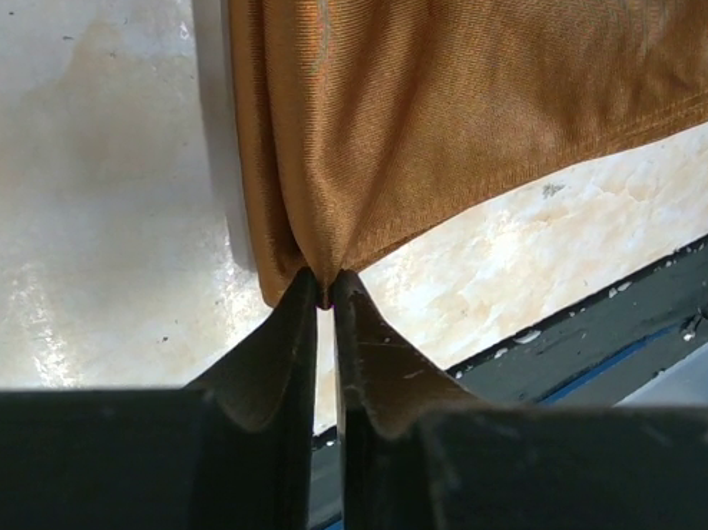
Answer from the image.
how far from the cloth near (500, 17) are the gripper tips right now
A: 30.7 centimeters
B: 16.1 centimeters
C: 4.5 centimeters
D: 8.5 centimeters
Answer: D
